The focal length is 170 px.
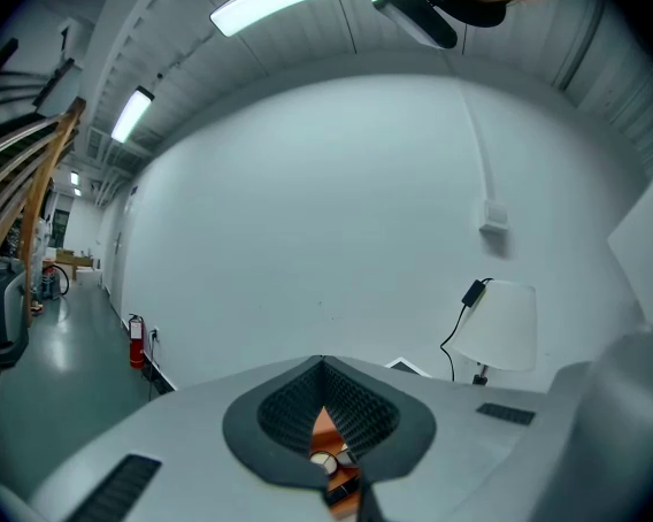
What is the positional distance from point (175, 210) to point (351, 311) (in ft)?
4.725

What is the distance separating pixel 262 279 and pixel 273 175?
48.3 cm

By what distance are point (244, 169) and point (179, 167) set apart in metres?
0.996

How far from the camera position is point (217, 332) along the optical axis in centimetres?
72.4

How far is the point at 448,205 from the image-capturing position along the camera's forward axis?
0.496 m

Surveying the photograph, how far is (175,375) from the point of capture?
0.823 m

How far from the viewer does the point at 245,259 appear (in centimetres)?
72.2

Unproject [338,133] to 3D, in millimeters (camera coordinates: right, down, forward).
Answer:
(54, -562, 676)

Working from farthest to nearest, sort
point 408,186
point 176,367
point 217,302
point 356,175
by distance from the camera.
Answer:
1. point 176,367
2. point 217,302
3. point 356,175
4. point 408,186

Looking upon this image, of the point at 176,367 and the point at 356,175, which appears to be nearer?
the point at 356,175

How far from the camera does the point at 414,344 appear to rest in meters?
0.464

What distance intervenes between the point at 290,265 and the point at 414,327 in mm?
477

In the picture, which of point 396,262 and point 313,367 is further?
point 396,262

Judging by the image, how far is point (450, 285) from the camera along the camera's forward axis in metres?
0.460

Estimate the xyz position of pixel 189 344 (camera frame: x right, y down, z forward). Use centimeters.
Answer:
(-81.3, 48.2, 79.5)

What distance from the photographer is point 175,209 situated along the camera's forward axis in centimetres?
105.8

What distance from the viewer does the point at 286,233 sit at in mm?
671

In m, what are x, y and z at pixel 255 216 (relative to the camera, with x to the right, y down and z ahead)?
(-0.317, -0.202, 0.741)

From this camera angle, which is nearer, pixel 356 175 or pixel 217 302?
pixel 356 175

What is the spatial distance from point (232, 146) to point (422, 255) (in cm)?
121.3

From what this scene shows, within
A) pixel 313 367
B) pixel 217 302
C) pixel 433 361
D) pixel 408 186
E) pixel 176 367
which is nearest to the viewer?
pixel 313 367

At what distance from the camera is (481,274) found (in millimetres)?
432

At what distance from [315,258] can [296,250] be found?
0.088m
